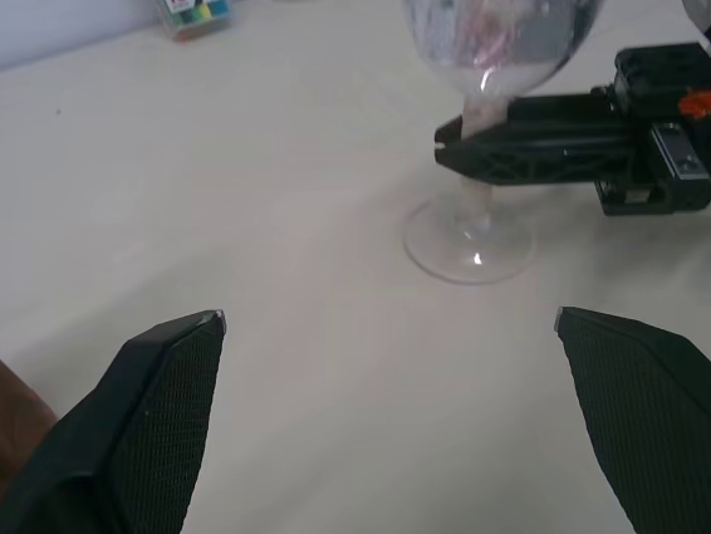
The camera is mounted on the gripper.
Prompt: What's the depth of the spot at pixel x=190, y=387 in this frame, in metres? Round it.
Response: 0.08 metres.

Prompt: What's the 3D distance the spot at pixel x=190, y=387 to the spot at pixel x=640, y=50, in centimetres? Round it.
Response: 22 centimetres.

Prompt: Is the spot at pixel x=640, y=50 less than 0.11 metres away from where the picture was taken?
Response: No.

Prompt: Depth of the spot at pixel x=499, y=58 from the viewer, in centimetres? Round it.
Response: 18 centimetres.

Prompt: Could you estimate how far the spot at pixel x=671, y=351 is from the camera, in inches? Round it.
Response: 3 inches.

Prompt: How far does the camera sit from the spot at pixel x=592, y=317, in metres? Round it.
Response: 0.09 metres.

